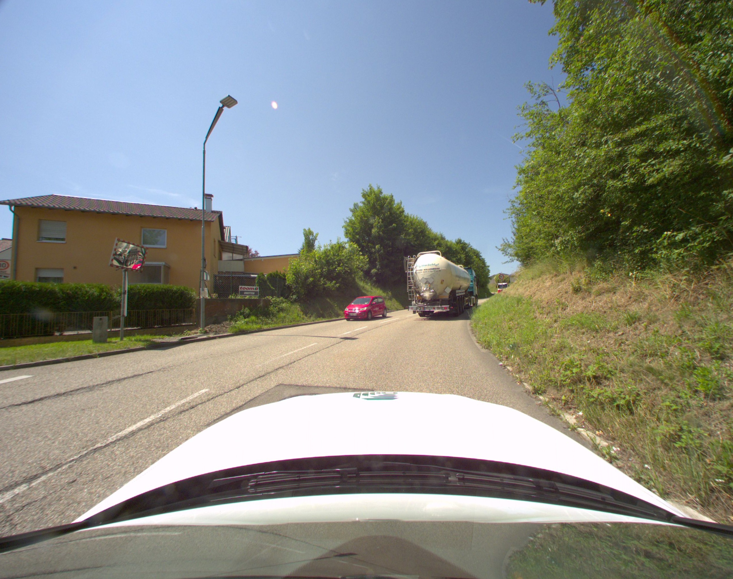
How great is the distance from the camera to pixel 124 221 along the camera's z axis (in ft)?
55.4

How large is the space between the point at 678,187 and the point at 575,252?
3.94 metres

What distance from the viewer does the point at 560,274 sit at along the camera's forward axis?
905cm

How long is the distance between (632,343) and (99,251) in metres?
23.4

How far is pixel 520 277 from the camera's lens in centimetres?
1268

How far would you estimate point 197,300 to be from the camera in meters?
12.3

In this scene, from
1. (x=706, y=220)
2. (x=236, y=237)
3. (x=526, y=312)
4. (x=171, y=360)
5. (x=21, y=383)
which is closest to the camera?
(x=706, y=220)

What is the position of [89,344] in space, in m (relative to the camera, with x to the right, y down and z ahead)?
(-8.47, 1.67, 8.23)

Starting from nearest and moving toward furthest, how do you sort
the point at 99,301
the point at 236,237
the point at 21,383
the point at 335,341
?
the point at 21,383 < the point at 335,341 < the point at 99,301 < the point at 236,237

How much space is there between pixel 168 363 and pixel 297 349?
10.2ft

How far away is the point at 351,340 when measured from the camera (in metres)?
9.55

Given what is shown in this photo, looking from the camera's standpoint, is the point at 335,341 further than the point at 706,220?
Yes

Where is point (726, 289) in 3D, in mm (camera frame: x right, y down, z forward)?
(4155, 18, 3210)

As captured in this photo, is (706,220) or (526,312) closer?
(706,220)

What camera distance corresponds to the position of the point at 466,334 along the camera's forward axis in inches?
398

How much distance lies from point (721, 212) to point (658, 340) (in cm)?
228

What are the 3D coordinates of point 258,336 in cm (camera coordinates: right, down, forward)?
(-451, 192, 1091)

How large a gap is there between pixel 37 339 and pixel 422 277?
1510 centimetres

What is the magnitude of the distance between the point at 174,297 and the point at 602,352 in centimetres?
1432

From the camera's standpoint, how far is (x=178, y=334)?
11624 mm

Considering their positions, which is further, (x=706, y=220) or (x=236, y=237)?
(x=236, y=237)

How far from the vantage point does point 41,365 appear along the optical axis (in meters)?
6.36

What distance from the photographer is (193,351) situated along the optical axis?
8207 millimetres
